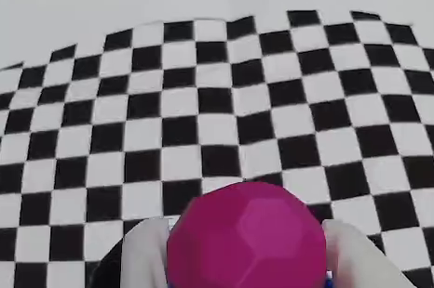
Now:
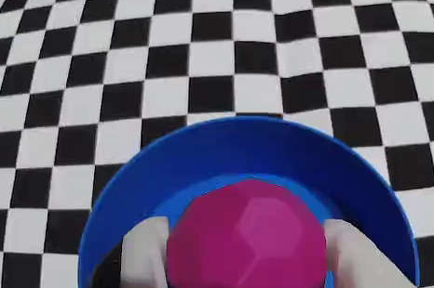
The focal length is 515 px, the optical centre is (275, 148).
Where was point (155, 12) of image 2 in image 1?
[128, 117]
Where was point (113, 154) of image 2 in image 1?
[98, 251]
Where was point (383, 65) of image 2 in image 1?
[335, 161]
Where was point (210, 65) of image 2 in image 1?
[178, 169]
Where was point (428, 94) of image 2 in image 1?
[377, 185]
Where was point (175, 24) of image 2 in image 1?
[146, 129]
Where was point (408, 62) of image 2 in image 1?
[358, 156]
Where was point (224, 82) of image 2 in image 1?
[192, 184]
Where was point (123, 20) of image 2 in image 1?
[99, 125]
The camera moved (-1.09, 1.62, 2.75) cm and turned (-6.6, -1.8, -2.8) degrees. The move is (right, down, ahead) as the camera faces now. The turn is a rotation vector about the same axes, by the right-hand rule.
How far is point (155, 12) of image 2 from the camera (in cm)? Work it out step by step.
Match in image 1: (128, 117)
Lens distortion: too large to triangulate
Depth by eye ≈ 24.6 cm
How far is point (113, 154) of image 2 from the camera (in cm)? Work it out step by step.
Match in image 1: (98, 251)
Lens distortion: too large to triangulate
Depth by eye ≈ 20.7 cm
